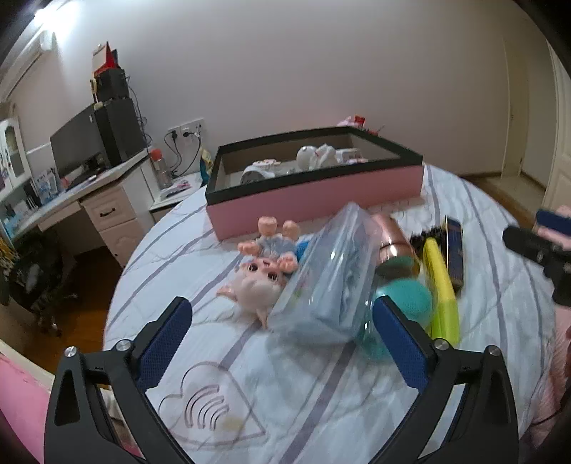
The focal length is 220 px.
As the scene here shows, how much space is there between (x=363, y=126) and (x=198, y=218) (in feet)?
4.821

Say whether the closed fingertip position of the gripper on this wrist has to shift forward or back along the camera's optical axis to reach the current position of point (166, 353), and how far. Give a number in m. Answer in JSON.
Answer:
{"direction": "back", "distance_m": 0.056}

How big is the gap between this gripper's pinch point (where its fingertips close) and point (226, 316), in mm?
56

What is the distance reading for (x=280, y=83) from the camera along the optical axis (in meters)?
1.112

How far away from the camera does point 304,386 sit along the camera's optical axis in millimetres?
108

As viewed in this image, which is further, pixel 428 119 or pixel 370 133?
pixel 428 119

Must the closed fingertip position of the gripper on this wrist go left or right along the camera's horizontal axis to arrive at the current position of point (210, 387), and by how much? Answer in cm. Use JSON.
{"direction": "left", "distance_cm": 4.4}

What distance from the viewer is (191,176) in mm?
1287

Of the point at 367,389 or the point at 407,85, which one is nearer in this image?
the point at 367,389

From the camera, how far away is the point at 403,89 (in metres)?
1.192

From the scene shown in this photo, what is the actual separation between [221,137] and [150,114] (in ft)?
1.689

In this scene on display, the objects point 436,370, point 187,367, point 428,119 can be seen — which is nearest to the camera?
point 436,370

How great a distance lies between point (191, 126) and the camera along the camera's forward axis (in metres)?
1.168

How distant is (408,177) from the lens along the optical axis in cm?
24.3

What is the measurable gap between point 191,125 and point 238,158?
103.9 cm

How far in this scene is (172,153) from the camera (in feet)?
4.043

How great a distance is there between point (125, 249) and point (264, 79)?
126.8 cm

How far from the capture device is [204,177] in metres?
1.203

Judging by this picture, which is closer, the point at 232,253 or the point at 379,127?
the point at 232,253

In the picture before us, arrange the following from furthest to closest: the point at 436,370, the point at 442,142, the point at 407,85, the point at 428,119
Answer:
1. the point at 442,142
2. the point at 428,119
3. the point at 407,85
4. the point at 436,370

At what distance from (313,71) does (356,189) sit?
4.242ft

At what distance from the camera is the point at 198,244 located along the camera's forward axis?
23.8cm

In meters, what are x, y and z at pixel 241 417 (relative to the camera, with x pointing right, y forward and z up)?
(-0.022, 0.093, -0.106)

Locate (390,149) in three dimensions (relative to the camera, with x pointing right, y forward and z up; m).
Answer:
(0.175, 0.298, 0.135)

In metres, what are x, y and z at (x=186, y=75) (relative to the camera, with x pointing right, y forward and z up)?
(-0.565, 0.973, 0.959)

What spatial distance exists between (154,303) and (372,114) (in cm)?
164.3

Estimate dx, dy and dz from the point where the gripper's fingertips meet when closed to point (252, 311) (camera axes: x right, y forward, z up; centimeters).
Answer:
(-2.0, 2.0, -2.0)
